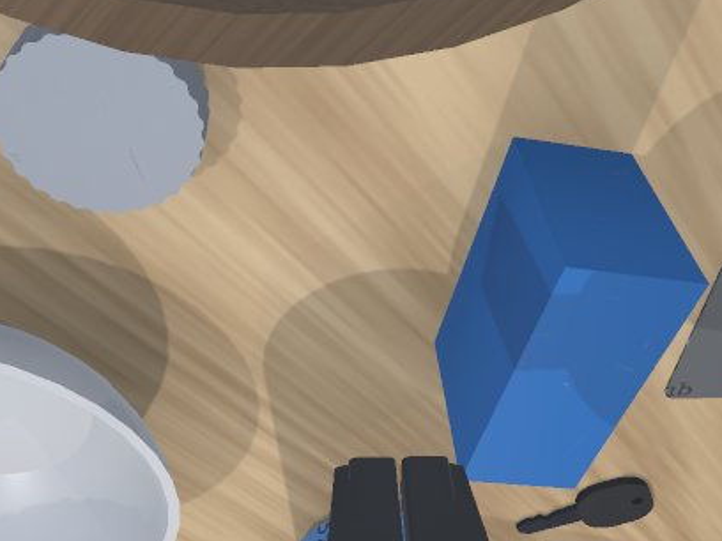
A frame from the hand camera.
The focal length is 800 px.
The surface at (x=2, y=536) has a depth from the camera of 9 in.
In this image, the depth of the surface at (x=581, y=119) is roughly 7 in.
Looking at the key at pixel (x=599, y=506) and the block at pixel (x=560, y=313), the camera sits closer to the block.
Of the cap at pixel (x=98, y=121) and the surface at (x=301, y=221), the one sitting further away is the surface at (x=301, y=221).
